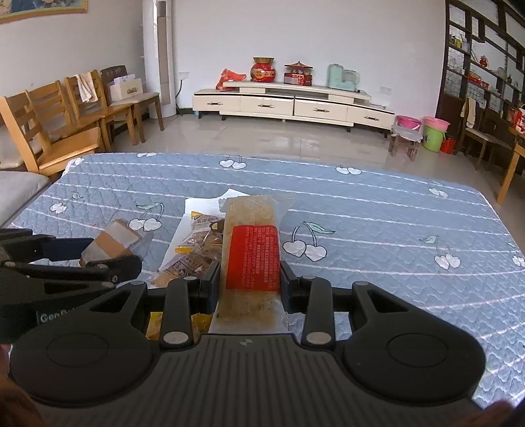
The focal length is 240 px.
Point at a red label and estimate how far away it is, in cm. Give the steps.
Location: (254, 248)
Opposite edges: (229, 256), (279, 258)
Apparent size = √((279 − 229)² + (258 − 256)²) = 50 px
Real size ≈ 2.7 cm
Distance = focal length × real size ÷ apparent size = 240 × 2.7 ÷ 50 = 13.0 cm
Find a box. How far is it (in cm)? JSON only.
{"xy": [121, 91], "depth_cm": 172.5}
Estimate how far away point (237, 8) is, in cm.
199.0
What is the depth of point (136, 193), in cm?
44.5
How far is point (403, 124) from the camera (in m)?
2.19
